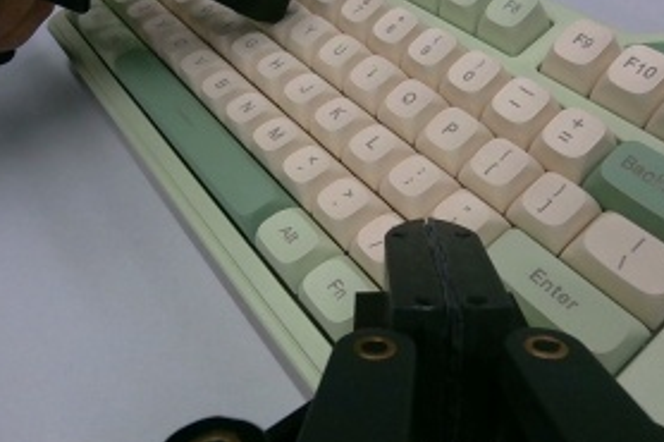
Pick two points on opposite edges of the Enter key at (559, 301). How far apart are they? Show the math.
Real span ≈ 4.0 cm
Edge pixels: (489, 247), (631, 357)
Span in the image = √((631 - 489)² + (357 - 247)²) = 180 px
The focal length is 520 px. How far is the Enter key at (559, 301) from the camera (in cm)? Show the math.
Depth = focal length · real span / span in the image = 520 · 4.0 / 180 = 11.6 cm
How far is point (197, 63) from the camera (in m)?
0.199
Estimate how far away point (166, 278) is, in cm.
18.2
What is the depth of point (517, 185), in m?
0.139
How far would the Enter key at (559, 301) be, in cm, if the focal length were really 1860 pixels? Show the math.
Depth = focal length · real span / span in the image = 1860 · 4.0 / 180 = 41.3 cm
